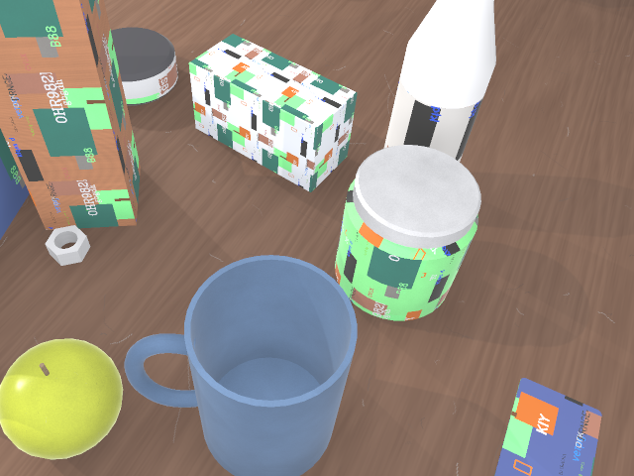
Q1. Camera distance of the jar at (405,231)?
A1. 34.7 cm

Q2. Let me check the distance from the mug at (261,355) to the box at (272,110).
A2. 19.1 cm

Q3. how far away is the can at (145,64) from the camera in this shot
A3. 53.1 cm

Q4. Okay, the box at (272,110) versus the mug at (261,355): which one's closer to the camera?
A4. The mug

